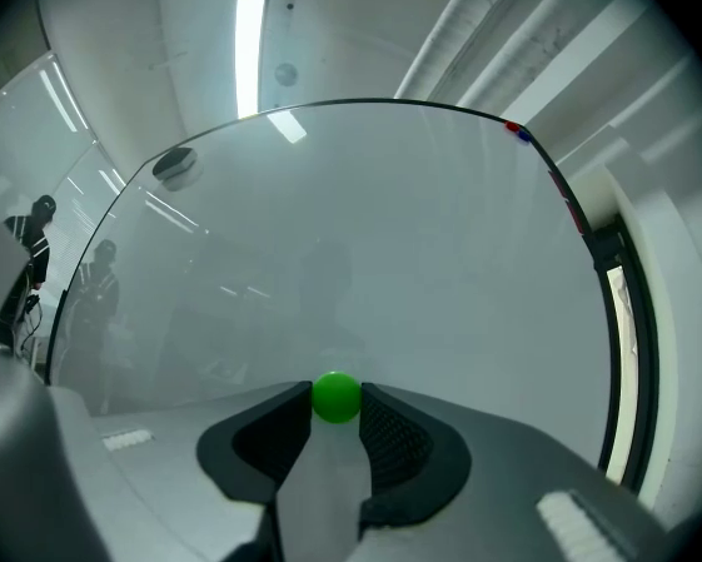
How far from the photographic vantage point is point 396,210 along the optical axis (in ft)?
0.548

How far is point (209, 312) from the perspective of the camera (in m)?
0.143

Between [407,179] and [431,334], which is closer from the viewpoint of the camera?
[431,334]

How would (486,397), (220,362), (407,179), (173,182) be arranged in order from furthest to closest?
(173,182) > (407,179) > (220,362) > (486,397)

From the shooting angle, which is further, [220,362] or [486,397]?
[220,362]

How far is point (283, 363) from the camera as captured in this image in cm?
12.1

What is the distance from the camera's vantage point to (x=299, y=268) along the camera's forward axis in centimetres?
15.1

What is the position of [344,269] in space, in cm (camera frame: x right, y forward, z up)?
(-0.5, 14.7, 0.9)

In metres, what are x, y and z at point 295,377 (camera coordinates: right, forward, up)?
(-0.037, 0.116, -0.066)

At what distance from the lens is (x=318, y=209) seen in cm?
17.7

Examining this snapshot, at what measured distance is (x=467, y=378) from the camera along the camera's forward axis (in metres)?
0.106

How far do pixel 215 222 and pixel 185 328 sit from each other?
0.420 feet

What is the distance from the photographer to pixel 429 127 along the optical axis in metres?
0.236

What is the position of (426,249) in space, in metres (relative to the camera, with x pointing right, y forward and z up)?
(0.061, 0.148, 0.025)

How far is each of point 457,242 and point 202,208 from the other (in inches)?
12.08

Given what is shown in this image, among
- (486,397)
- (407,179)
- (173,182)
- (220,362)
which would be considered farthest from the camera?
(173,182)

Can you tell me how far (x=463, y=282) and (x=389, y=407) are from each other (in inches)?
4.28

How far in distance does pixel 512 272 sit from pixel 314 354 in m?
0.171

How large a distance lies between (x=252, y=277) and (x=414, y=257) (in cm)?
13.8

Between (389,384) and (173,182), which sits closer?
(389,384)

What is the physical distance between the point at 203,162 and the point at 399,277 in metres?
0.428

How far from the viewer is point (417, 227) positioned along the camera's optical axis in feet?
0.518

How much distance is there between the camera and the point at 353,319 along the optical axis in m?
0.130
